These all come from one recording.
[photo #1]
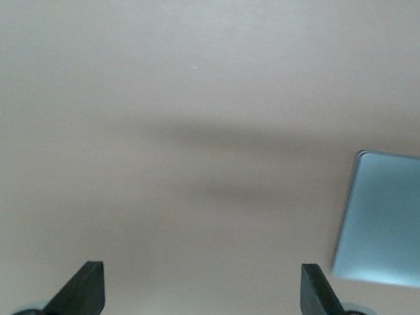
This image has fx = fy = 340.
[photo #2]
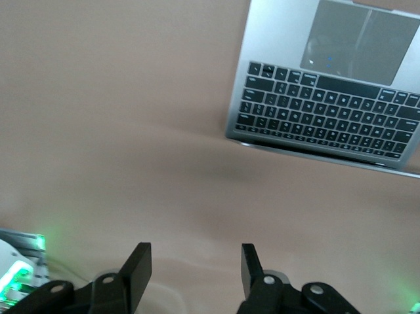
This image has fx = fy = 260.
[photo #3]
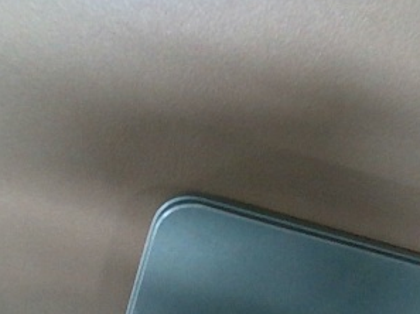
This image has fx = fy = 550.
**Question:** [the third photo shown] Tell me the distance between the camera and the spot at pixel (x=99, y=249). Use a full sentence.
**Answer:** The distance between the lens and the spot at pixel (x=99, y=249) is 14.9 centimetres.

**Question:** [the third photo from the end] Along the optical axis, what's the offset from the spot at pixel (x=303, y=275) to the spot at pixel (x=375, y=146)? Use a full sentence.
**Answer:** The front-to-back separation from the spot at pixel (x=303, y=275) back to the spot at pixel (x=375, y=146) is 33.1 centimetres.

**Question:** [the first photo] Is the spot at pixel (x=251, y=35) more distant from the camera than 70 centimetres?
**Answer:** No

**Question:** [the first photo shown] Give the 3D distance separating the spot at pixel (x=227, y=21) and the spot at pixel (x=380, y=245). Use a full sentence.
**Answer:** As the crow flies, the spot at pixel (x=227, y=21) to the spot at pixel (x=380, y=245) is 40.9 centimetres.

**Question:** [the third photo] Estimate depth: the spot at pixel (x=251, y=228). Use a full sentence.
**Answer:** The camera is separated from the spot at pixel (x=251, y=228) by 14.4 centimetres.

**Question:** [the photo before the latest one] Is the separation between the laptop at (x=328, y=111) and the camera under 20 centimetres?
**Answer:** No

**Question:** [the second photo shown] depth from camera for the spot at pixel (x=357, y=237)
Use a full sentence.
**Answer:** The distance from the camera to the spot at pixel (x=357, y=237) is 48.1 centimetres.

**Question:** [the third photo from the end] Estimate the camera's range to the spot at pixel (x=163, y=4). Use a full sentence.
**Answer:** The camera sees the spot at pixel (x=163, y=4) at a depth of 44.3 centimetres.

